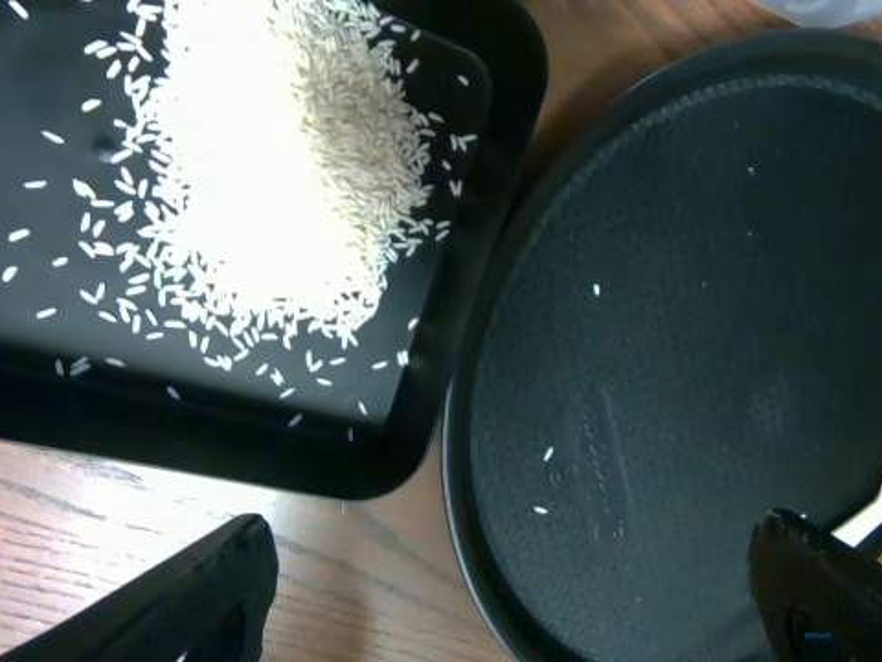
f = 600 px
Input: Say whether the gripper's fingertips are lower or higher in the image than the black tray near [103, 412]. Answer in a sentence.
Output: In the image, the gripper's fingertips appear lower than the black tray near [103, 412].
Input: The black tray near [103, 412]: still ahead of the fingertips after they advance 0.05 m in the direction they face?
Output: yep
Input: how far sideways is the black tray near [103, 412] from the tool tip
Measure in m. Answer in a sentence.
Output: Centering the tool tip on the black tray near [103, 412] calls for a sideways translation of 0.151 m left.
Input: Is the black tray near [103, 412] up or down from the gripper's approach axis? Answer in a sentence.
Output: In the tool frame, pointing straight at the black tray near [103, 412] requires the gripper to move down.
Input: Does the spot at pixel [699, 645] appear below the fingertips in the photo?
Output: Yep.
